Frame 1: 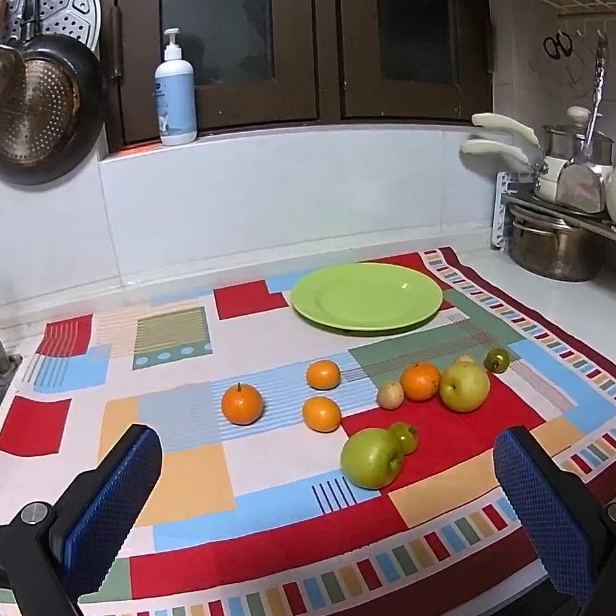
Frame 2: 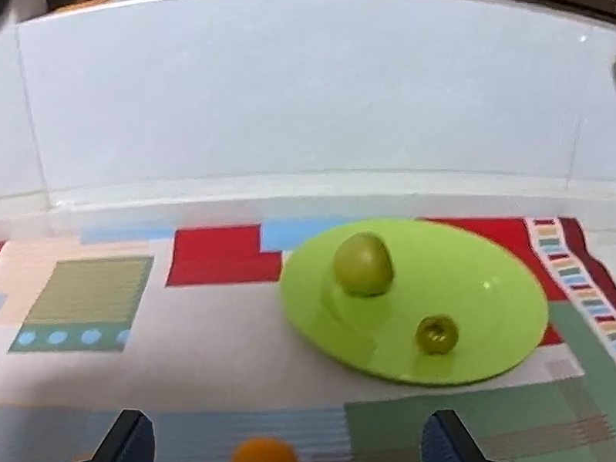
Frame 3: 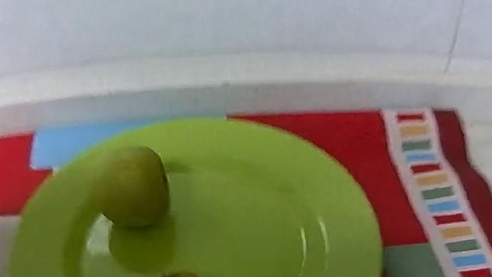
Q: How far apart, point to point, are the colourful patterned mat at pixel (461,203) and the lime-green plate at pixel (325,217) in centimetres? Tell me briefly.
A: Roughly 11.5 cm.
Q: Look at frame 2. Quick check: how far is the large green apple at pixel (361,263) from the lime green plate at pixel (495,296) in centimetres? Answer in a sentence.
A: That's roughly 12.1 cm.
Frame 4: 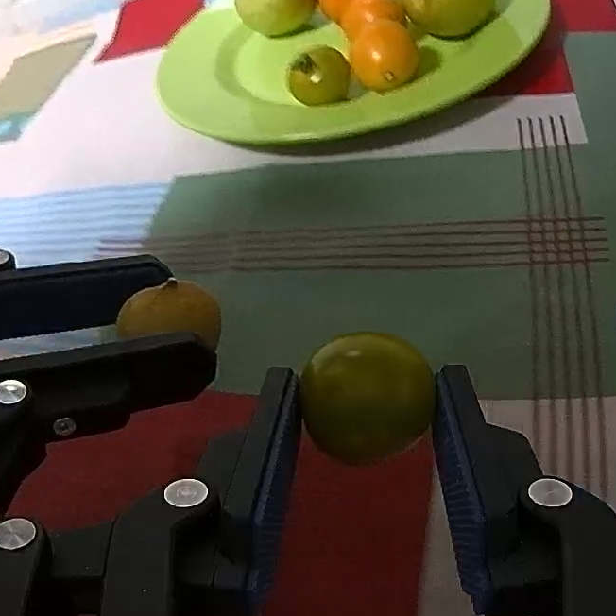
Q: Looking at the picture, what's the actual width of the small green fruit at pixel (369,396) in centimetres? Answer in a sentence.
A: I'd put it at 2.7 cm.
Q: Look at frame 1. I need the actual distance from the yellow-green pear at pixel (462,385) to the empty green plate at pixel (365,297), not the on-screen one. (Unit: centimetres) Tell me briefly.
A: Just about 27.1 cm.
